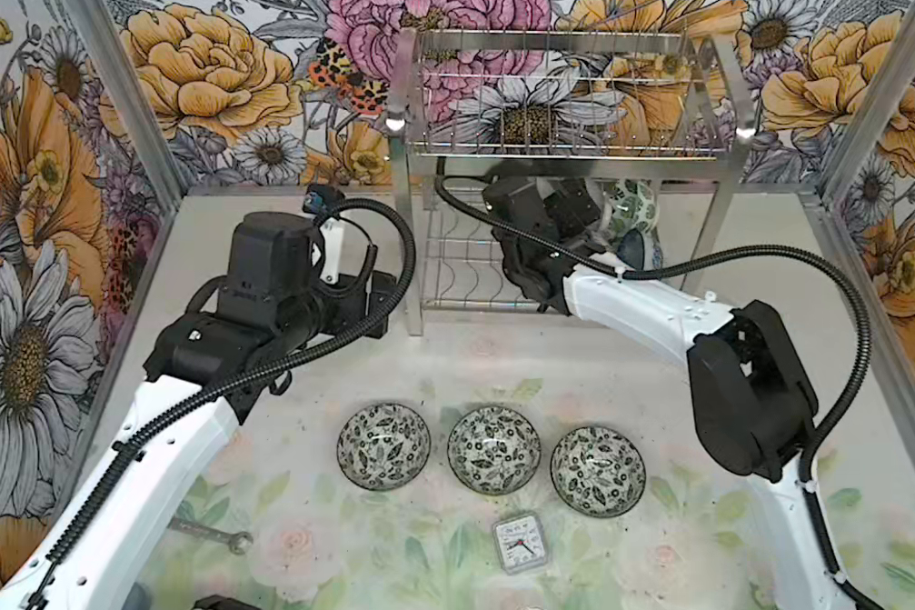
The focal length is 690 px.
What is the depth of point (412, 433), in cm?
90.8
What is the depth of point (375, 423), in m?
0.91
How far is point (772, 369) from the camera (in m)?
0.59
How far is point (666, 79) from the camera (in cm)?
109.1
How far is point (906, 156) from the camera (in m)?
1.08
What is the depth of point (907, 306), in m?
1.08
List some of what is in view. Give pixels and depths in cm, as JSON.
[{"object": "green leaf pattern bowl", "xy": [627, 202], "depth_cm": 114.1}]
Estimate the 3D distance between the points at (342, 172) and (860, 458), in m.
0.92
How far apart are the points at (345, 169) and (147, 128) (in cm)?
32.5
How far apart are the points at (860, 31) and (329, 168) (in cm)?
88.6
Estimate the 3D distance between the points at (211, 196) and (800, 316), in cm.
101.1
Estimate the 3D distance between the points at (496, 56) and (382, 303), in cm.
53.1
